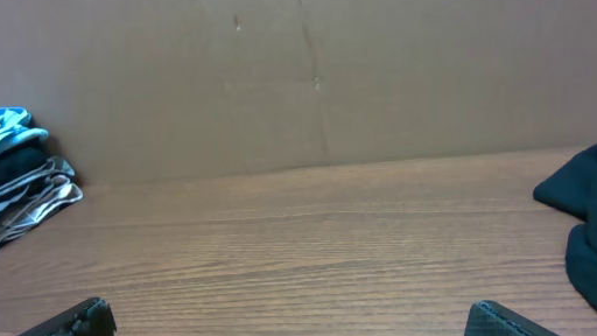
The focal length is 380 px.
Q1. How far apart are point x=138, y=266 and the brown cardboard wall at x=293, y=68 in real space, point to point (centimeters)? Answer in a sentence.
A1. The distance separating point x=138, y=266 and the brown cardboard wall at x=293, y=68 is roughly 35.8 cm.

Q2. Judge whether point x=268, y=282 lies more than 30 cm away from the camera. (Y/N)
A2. Y

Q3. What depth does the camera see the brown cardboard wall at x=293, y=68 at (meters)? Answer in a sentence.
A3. The estimated depth of the brown cardboard wall at x=293, y=68 from the camera is 0.587 m.

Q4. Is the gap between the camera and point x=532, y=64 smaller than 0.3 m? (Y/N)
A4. N

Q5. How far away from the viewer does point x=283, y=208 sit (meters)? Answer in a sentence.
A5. Looking through the camera, point x=283, y=208 is about 0.538 m away.

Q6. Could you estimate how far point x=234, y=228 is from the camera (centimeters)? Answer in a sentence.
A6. Measured from the camera, point x=234, y=228 is 51.0 cm away.

